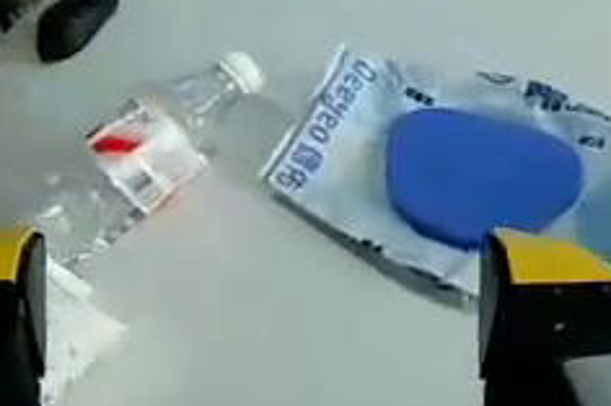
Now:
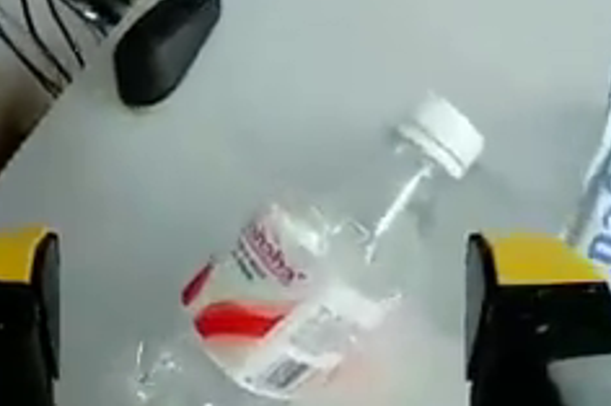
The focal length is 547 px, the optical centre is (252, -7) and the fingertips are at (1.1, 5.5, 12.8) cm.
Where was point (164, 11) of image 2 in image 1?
[74, 0]
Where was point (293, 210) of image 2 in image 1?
[151, 100]
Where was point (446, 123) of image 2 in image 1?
[244, 65]
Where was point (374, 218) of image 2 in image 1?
[198, 105]
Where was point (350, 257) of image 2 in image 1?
[182, 122]
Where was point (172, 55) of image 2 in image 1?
[80, 28]
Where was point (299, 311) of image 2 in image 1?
[152, 141]
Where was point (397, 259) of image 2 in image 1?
[209, 130]
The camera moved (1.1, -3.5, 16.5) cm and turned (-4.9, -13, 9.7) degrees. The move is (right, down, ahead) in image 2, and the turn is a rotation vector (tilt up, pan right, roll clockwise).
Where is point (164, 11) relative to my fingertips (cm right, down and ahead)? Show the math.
Match in image 1: (74, 0)
Lens distortion: too large to triangulate
Estimated depth ≈ 38.1 cm
Right of the camera = (x - centre x) × depth / focal length = (164 - 252) × 38.1 / 547 = -6.1 cm
Down from the camera = (y - centre y) × depth / focal length = (11 - (-7)) × 38.1 / 547 = 1.3 cm
Offset = (right, down, depth) - fingertips = (-6.1, 1.3, 38.1) - (1.1, 5.5, 12.8) = (-7.2, -4.2, 25.3) cm
Between the fingers? no
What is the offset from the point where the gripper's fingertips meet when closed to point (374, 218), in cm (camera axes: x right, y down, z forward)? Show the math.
Match in image 1: (198, 105)
Lens distortion: too large to triangulate
Estimated depth ≈ 15.8 cm
Right of the camera ≈ 3.8 cm
Down from the camera ≈ 7.1 cm
Offset = (right, down, depth) - fingertips = (3.8, 7.1, 15.8) - (1.1, 5.5, 12.8) = (2.7, 1.6, 3.0) cm
Between the fingers? no
